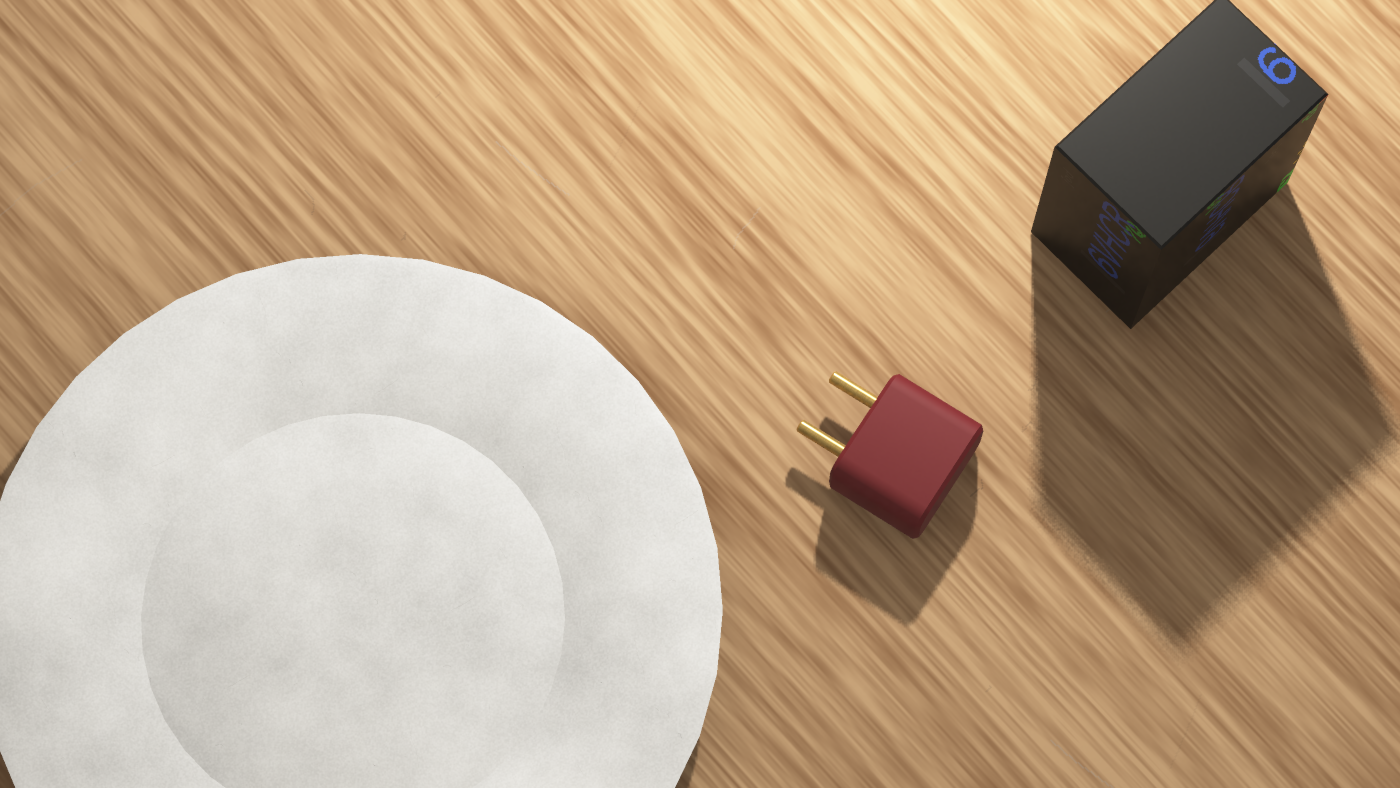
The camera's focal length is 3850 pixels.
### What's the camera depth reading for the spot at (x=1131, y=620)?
I'd estimate 120.8 cm.

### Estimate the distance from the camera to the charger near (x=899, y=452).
Roughly 119.8 cm.

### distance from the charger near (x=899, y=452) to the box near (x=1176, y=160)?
Around 12.6 cm, point to point.

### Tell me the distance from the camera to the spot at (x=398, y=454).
That's 121.7 cm.

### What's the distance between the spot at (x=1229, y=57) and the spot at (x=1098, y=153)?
It comes to 5.1 cm.

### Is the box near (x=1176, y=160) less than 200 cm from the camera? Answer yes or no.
yes

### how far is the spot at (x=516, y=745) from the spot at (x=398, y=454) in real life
My estimate is 10.1 cm.

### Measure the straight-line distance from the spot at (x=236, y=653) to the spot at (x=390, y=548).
Looks like 5.8 cm.

